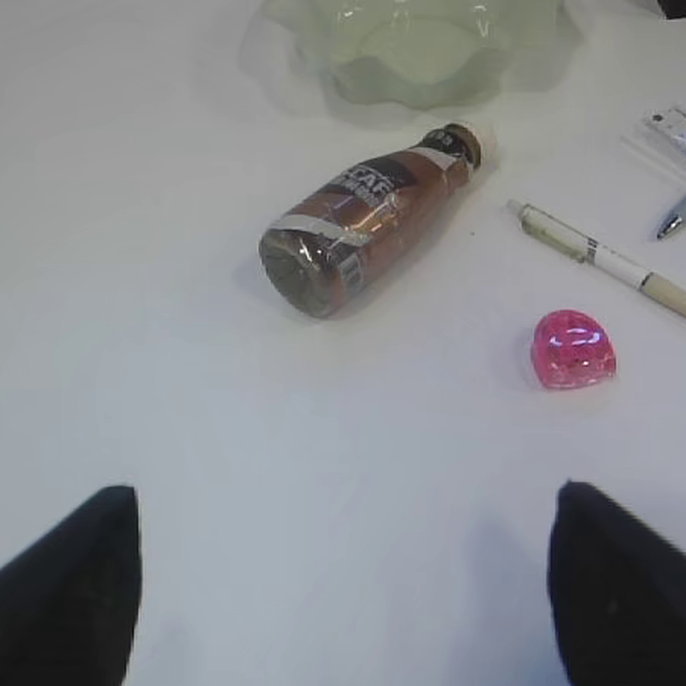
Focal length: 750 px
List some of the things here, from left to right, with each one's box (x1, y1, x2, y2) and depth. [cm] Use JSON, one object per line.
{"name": "brown bottle", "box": [260, 123, 493, 318], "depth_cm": 38.6}
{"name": "pale green bowl", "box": [263, 0, 561, 108], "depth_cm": 56.9}
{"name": "pink candy", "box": [531, 310, 616, 389], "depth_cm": 38.1}

